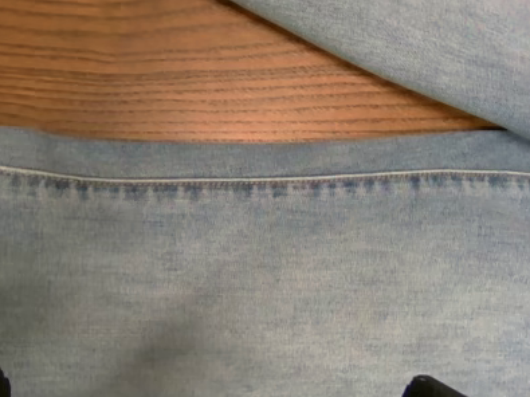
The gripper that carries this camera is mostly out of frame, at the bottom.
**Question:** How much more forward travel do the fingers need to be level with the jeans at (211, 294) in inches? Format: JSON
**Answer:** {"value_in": 5.0}

